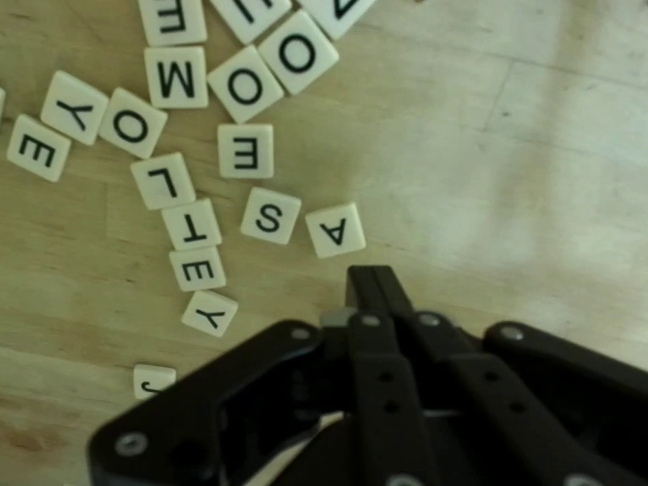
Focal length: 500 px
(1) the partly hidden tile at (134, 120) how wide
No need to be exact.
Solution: 0.02 metres
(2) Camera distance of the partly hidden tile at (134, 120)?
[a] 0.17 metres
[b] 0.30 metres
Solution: [a] 0.17 metres
